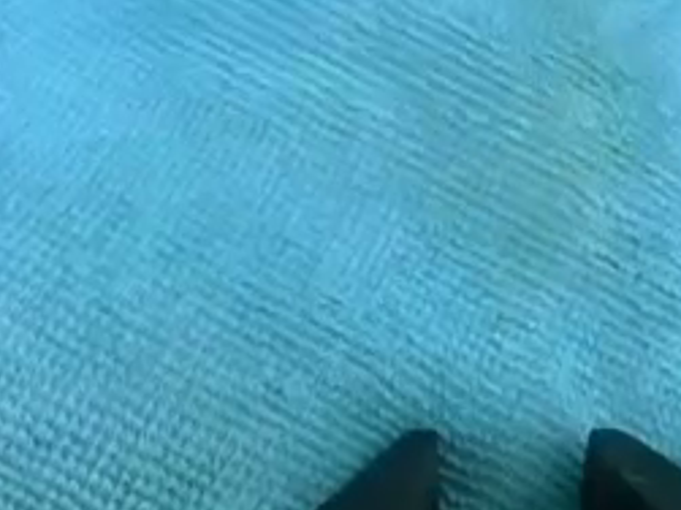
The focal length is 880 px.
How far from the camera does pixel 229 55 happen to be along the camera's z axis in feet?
0.45

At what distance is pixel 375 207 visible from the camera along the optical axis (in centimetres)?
12.7

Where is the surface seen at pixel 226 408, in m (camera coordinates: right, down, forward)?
(-0.014, 0.020, 0.113)

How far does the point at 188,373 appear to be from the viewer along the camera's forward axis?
0.12 metres

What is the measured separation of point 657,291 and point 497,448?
34 millimetres

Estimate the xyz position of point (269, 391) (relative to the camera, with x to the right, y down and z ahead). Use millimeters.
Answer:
(-9, 18, 114)

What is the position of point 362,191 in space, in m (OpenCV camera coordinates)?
(0.003, -0.009, 0.128)

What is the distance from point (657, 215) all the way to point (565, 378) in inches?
1.19

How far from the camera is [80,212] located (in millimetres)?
124

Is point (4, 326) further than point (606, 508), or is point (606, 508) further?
point (4, 326)

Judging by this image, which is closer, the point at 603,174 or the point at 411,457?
the point at 411,457

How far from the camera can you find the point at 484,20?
140 millimetres

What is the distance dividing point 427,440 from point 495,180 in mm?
45

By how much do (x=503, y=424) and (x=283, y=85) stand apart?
0.06 m

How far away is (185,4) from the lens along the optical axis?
0.450 ft

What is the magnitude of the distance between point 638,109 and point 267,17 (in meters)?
0.06

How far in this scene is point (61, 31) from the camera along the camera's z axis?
13.5 centimetres

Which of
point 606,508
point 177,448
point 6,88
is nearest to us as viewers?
point 606,508

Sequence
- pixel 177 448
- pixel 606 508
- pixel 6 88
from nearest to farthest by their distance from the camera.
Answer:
pixel 606 508, pixel 177 448, pixel 6 88

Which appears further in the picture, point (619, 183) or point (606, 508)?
point (619, 183)

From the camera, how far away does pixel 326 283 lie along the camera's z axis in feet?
0.40

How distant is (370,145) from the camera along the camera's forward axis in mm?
132

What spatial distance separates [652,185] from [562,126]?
0.02m
